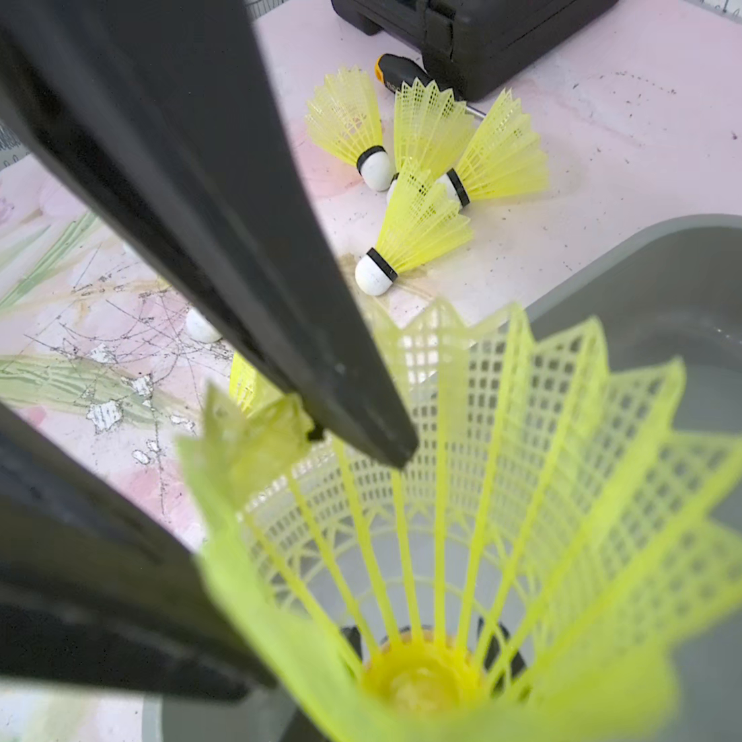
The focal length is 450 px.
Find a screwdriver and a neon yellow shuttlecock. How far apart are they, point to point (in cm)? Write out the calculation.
Screwdriver: at (390, 65), depth ≈ 38.9 cm
Neon yellow shuttlecock: at (346, 130), depth ≈ 34.4 cm
Difference in the image plane ≈ 8.3 cm
Depth difference = 38.9 - 34.4 = 4.5 cm
Straight-line distance = √(difference in the image plane² + depth difference²) = √(8.3² + 4.5²) = 9.4 cm
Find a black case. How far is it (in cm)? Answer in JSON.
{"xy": [475, 40], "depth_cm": 34.4}
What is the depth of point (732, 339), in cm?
25.3
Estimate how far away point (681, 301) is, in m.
0.258
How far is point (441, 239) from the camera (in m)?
0.300
